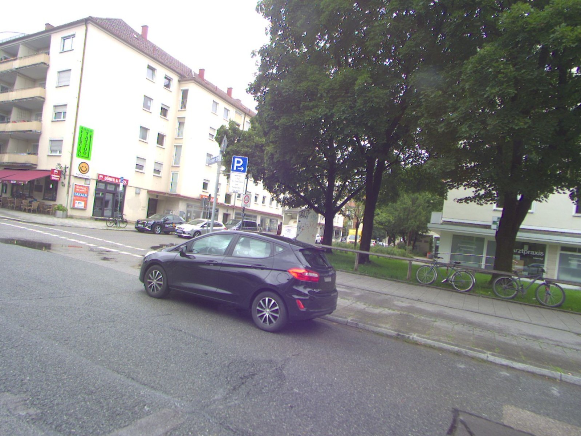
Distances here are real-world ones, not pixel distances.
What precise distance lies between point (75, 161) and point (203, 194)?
1309cm

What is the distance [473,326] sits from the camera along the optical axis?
25.1 ft

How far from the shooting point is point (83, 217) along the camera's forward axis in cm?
2780

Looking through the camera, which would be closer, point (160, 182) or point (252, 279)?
point (252, 279)

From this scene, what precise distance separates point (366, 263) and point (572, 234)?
15081mm

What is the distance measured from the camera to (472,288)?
38.7 feet

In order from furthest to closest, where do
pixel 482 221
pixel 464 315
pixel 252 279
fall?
pixel 482 221 > pixel 464 315 > pixel 252 279

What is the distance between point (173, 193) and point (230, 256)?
31.3 m

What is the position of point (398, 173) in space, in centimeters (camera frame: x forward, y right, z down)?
(2371, 697, -278)

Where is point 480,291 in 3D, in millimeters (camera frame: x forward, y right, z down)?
(11852, 6098, 2285)

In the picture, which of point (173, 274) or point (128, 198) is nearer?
point (173, 274)

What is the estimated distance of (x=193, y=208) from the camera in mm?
36613

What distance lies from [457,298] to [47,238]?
48.5ft

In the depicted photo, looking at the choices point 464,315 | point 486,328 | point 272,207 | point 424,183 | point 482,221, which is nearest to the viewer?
point 486,328

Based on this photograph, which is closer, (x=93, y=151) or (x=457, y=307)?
(x=457, y=307)

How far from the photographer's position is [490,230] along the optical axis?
2397cm

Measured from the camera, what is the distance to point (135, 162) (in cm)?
3186

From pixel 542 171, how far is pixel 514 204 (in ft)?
4.73

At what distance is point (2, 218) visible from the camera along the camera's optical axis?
21.1 metres

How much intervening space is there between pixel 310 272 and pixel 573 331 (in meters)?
6.55

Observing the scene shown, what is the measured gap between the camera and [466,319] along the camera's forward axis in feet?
26.7

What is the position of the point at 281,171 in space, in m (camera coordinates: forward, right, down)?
(16.48, -0.45, -2.04)

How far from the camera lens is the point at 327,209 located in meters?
21.0
